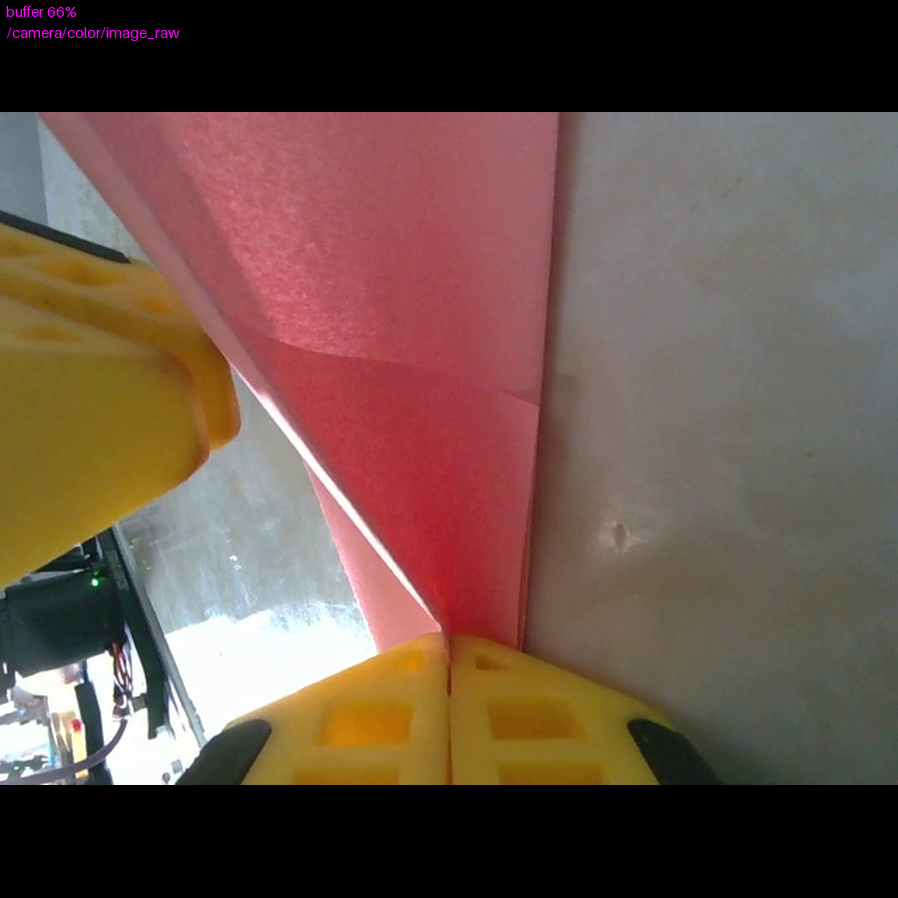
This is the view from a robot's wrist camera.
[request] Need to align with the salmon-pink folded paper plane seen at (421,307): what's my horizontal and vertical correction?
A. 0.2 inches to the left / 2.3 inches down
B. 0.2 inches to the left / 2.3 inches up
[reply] B
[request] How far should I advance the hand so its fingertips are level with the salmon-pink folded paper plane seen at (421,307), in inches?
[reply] 0.3 inches.
